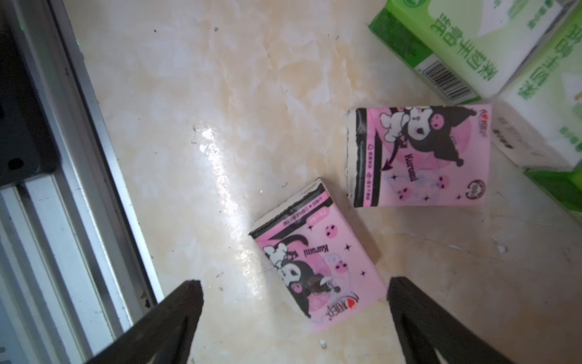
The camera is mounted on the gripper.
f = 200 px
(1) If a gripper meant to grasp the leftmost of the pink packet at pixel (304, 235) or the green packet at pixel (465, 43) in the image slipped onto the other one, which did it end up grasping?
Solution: the green packet
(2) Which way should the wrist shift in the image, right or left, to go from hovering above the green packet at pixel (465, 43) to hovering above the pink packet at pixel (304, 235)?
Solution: left
